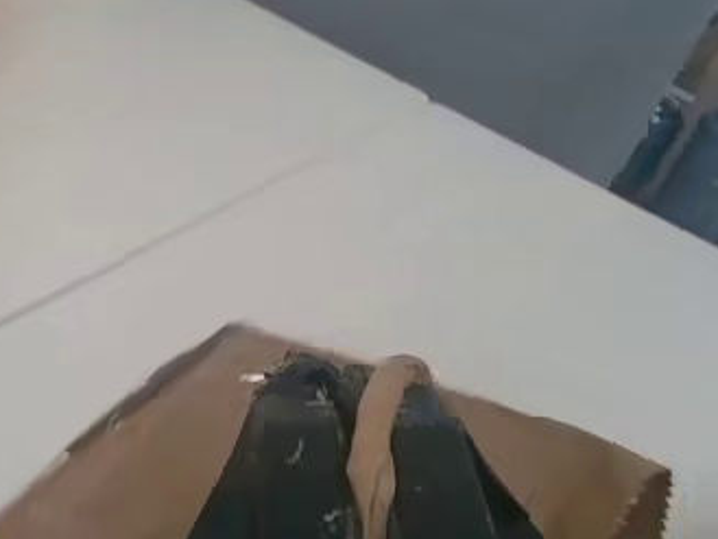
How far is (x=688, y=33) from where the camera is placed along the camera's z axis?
2.408 ft

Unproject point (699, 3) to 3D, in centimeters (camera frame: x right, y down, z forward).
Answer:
(26.4, -20.8, 72.0)

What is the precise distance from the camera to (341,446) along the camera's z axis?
76 mm

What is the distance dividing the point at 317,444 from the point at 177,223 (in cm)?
37.0

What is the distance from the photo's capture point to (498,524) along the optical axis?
71 millimetres

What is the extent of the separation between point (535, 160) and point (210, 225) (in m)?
0.303

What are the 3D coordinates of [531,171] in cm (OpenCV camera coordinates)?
(11.9, -6.9, 63.3)

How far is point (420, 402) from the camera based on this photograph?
0.087 meters

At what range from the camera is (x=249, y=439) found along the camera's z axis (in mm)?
77

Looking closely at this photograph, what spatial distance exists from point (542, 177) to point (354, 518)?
585 mm

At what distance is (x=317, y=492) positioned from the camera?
6.8 centimetres

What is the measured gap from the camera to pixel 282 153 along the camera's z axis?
0.531m

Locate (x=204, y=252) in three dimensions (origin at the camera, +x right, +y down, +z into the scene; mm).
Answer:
(-76, -8, 419)

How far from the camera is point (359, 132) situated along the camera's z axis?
1.960 feet

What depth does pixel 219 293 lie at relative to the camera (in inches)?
15.52
